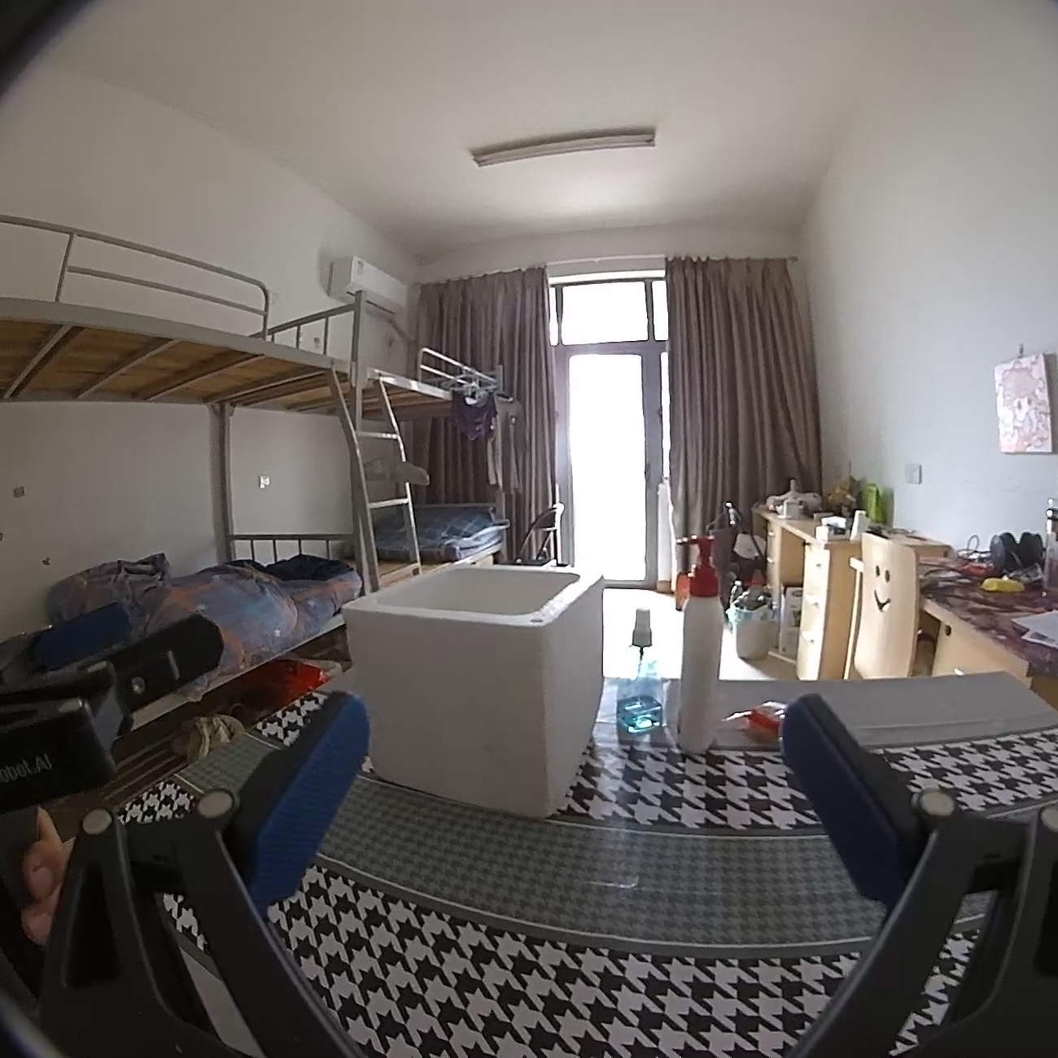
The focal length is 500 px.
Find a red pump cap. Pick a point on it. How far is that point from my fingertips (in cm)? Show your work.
Where the fingertips would meet: at (578, 692), depth ≈ 12.9 cm
Red pump cap: at (701, 578), depth ≈ 42.4 cm
Forward = object depth - fingertip depth = 42.4 - 12.9 = 29.5 cm
Right of the fingertips ≈ 11.0 cm
Down from the fingertips ≈ -1.6 cm
Straight-line distance = √(forward² + right² + down²) = √(29.5² + 11.0² + (-1.6)²) = 31.5 cm
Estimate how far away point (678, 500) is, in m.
3.748
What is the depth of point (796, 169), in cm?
236.1
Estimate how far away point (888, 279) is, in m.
1.856
